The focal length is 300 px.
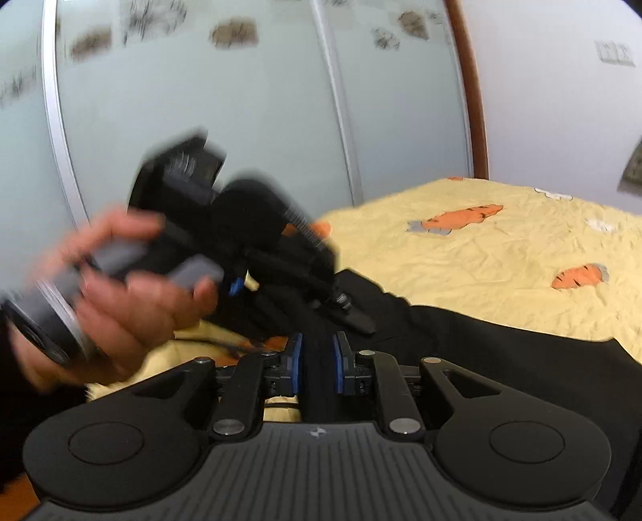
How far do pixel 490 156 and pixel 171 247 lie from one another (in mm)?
1511

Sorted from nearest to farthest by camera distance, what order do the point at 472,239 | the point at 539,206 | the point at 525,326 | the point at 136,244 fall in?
1. the point at 136,244
2. the point at 525,326
3. the point at 472,239
4. the point at 539,206

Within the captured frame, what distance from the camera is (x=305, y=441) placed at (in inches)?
2.09

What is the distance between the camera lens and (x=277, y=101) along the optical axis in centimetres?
73.1

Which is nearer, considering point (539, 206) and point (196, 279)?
point (196, 279)

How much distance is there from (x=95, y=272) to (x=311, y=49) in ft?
2.933

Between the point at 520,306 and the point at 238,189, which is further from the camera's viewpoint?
the point at 520,306

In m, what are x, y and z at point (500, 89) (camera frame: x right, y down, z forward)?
(0.841, -0.827, 1.009)

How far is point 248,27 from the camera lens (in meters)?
0.609

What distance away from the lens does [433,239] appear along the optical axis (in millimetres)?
413

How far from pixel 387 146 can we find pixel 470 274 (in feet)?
2.654

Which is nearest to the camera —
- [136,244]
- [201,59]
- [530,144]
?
[136,244]

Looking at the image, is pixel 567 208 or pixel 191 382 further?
pixel 567 208

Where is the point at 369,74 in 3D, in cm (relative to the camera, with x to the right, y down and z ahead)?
(17.4, -65.9, 85.8)

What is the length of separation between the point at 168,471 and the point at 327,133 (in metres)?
0.919

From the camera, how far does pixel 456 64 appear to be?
1.068 m

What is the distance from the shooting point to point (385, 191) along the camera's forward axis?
1039 millimetres

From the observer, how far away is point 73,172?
0.514 metres

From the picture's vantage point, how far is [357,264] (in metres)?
0.387

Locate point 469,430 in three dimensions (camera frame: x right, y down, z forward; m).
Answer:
(0.032, 0.034, 0.052)

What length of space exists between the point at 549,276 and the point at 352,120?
31.09 inches

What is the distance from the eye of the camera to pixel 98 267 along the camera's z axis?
127mm

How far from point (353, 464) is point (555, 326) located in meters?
0.268
